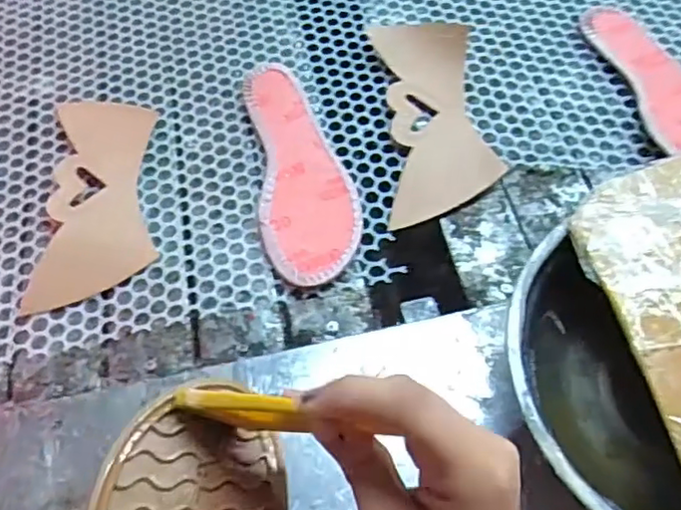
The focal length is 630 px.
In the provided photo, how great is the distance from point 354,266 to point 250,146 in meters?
0.153

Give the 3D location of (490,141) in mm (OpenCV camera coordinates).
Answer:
(131, -99, 551)

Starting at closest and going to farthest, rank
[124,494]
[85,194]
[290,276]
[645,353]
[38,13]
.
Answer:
1. [124,494]
2. [645,353]
3. [290,276]
4. [85,194]
5. [38,13]

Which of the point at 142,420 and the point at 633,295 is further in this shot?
the point at 633,295

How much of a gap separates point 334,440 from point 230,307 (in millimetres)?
240

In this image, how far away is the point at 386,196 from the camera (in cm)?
51.9

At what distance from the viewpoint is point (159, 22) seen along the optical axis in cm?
64.3

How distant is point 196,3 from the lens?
25.83 inches

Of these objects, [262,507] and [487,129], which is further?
[487,129]

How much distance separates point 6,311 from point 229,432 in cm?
26.6

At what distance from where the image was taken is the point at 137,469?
10.93 inches

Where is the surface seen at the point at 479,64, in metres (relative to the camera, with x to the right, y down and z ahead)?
(0.131, -0.180, 0.593)

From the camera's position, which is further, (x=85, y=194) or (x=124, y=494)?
(x=85, y=194)

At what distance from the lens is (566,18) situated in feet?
2.014

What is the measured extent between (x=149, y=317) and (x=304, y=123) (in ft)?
0.706

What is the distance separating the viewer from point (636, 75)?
55.5 centimetres

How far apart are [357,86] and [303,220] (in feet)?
0.518

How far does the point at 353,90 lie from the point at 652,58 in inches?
10.71

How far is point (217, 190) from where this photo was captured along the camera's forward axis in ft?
1.740

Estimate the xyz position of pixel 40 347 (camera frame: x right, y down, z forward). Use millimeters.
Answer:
(-220, 68, 461)

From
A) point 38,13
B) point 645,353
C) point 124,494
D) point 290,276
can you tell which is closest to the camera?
point 124,494

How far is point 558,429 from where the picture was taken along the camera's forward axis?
371mm

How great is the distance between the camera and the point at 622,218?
37.7 centimetres
